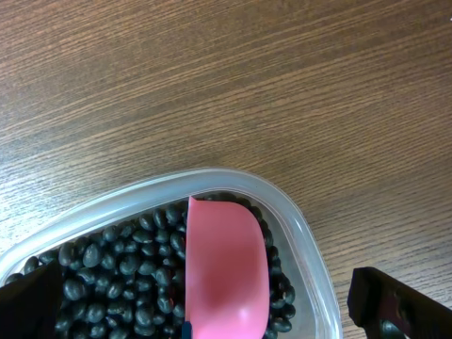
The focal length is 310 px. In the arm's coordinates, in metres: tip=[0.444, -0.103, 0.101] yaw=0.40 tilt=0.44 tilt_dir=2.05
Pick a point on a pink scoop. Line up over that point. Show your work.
Pink scoop: at (227, 301)
Going straight down, the gripper lands at: (213, 250)
Offset right in the picture ≈ 0.005 m
Offset up in the picture ≈ -0.021 m
Picture right, in the arm's axes = (cos(yaw), sin(yaw)) = (cos(0.40), sin(0.40)) = (0.921, 0.389)
Picture up, in the arm's axes = (-sin(yaw), cos(yaw)) = (-0.389, 0.921)
Move = offset right * picture right + offset up * picture up = 0.005 * (0.921, 0.389) + (-0.021) * (-0.389, 0.921) = (0.013, -0.017) m
Target = tip + move = (0.444, -0.103) + (0.013, -0.017) = (0.457, -0.120) m
Distance to move = sqrt(0.013^2 + (-0.017)^2) = 0.021 m
Lined up already (within 0.02 m)? 0.021 >= 0.02, so no
